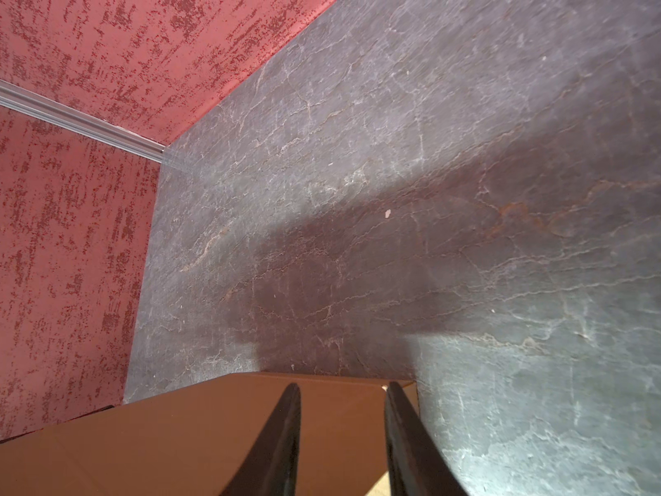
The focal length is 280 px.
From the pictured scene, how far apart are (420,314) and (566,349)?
0.09m

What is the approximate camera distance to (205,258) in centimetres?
47.7

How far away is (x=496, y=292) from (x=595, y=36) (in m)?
0.17

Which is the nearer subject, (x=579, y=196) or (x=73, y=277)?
(x=579, y=196)

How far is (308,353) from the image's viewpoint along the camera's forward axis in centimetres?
29.1

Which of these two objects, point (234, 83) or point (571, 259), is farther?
point (234, 83)

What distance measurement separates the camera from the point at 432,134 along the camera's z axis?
23.5cm

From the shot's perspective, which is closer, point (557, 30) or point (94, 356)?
point (557, 30)

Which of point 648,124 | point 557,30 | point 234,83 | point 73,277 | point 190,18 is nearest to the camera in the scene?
point 648,124

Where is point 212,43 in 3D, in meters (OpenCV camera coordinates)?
(-0.194, -0.315, 0.456)

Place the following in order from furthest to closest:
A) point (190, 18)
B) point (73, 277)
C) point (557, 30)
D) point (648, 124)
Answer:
point (73, 277)
point (190, 18)
point (557, 30)
point (648, 124)

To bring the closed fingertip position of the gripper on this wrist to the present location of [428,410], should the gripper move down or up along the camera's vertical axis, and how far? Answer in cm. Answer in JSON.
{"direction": "down", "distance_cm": 6.3}

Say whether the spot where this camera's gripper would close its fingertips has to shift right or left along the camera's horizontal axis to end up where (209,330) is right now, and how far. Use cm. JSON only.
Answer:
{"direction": "left", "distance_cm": 18.5}

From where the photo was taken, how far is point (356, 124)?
11.64 inches

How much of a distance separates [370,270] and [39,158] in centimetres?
77.5

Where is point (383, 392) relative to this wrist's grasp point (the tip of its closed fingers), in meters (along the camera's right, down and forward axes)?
(0.034, 0.043, 0.093)

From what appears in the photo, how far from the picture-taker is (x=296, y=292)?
1.045 feet

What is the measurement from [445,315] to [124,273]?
0.77 meters

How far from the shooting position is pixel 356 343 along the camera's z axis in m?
0.26

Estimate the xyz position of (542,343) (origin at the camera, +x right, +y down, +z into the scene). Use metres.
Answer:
(0.129, 0.054, 0.167)

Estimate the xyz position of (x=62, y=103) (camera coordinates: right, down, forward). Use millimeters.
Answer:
(-587, -298, 619)

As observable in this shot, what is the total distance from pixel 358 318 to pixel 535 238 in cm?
14.9

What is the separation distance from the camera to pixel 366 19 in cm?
31.1

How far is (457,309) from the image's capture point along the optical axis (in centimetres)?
20.2

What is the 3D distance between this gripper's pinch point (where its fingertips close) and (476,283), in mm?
146

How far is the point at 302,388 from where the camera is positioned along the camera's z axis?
216 mm

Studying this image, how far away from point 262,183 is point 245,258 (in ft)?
0.33
